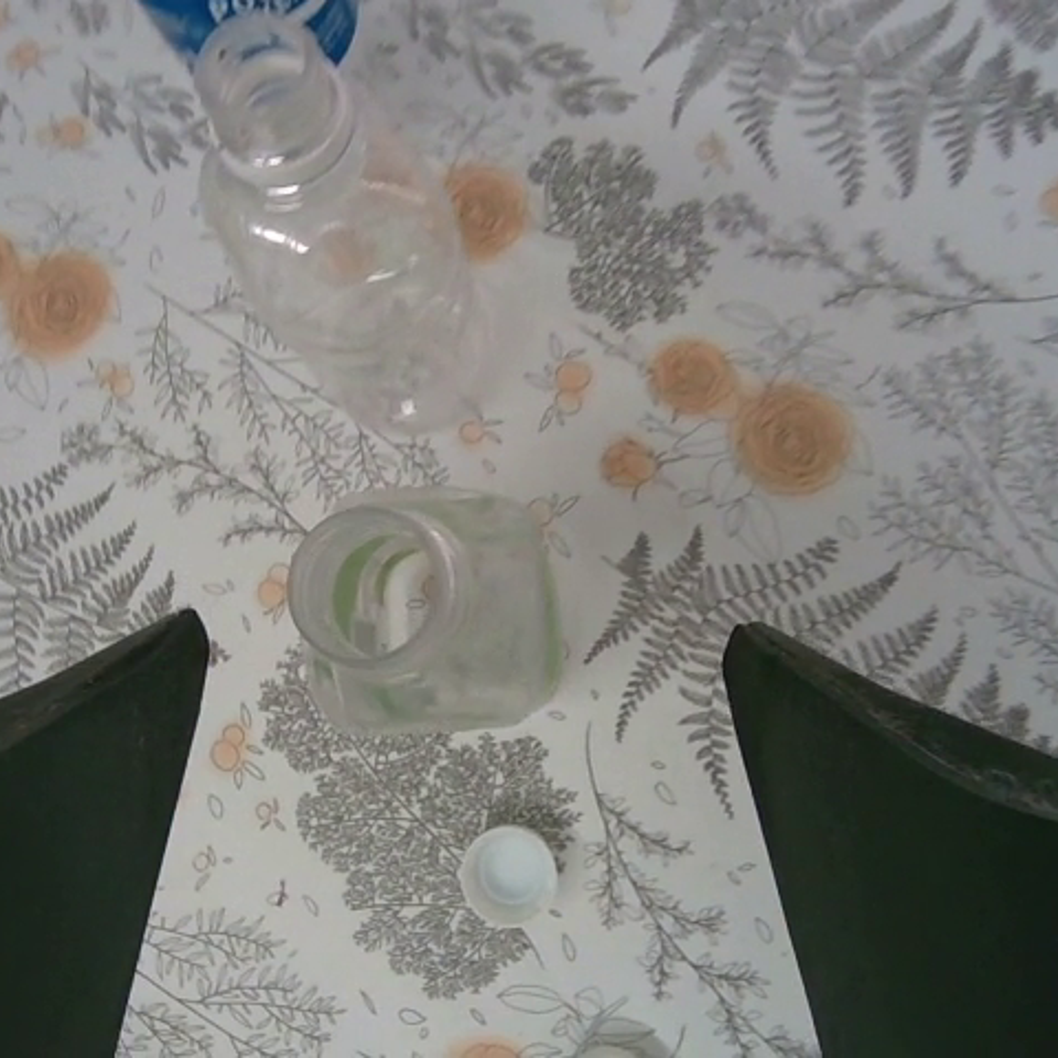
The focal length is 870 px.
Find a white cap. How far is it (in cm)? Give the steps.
Pixel: (510, 869)
Edges: (473, 910), (544, 840)
Span in the image = √((544 - 473)² + (910 - 840)²) = 100 px
True span ≈ 3.3 cm
Depth = focal length × true span / span in the image = 870 × 3.3 / 100 = 28.7 cm
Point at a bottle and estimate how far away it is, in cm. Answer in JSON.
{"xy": [333, 225], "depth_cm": 20.4}
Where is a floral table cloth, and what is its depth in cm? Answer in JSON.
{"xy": [834, 254], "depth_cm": 31.3}
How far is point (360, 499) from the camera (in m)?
0.320
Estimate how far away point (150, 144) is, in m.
0.361
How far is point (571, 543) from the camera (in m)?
0.307
